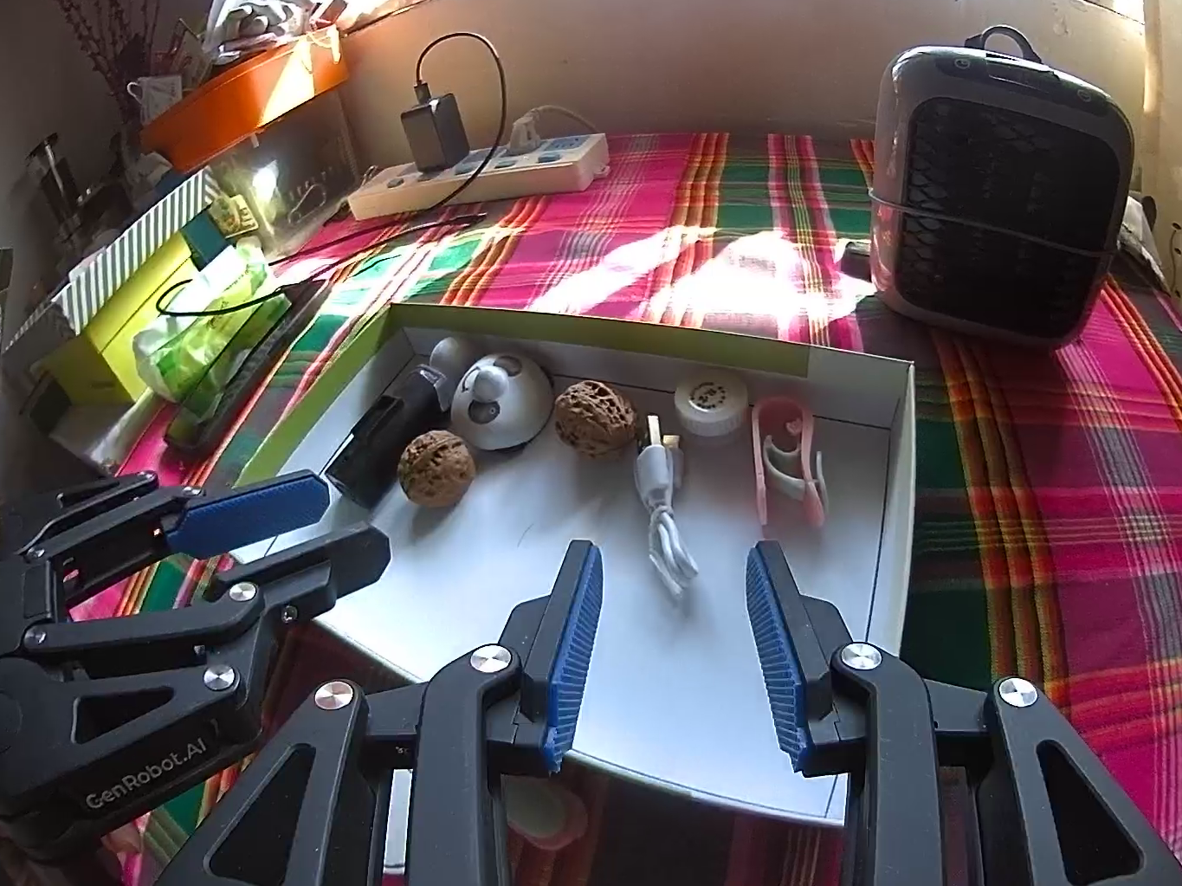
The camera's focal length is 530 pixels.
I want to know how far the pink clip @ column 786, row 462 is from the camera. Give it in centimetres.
17.6 centimetres
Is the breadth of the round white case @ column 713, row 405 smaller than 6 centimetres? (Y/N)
Y
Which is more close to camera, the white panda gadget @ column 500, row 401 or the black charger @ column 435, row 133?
the white panda gadget
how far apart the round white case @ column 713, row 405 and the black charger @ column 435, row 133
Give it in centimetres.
37.9 centimetres
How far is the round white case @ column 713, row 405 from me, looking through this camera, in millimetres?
188 millimetres
